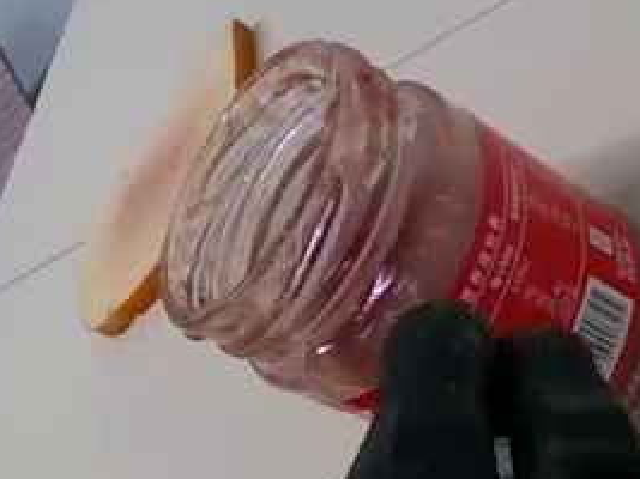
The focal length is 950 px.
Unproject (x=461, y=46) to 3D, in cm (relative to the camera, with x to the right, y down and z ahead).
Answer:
(4.2, -5.6, 28.1)

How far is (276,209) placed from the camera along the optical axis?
0.15m

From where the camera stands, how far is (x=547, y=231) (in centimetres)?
15.6

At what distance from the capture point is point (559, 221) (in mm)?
159

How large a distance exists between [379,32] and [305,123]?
0.19m

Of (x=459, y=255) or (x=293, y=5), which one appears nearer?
(x=459, y=255)

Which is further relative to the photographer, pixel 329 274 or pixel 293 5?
pixel 293 5

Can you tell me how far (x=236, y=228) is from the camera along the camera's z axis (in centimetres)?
15.7

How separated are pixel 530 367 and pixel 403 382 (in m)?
0.01

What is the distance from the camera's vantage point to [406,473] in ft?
0.22

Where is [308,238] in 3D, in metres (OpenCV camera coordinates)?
(-0.002, 0.000, 0.141)

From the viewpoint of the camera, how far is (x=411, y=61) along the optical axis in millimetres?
303

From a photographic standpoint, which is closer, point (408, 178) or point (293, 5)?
point (408, 178)

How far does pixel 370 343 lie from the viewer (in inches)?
5.82

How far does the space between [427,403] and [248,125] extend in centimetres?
10.2

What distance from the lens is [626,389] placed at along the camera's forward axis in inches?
6.51

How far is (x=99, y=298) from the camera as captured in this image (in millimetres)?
421

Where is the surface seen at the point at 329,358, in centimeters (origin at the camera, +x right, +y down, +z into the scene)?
(0.2, 1.9, 15.1)

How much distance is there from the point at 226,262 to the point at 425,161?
36mm

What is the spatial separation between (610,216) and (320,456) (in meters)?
0.11

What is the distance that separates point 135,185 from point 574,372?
375mm
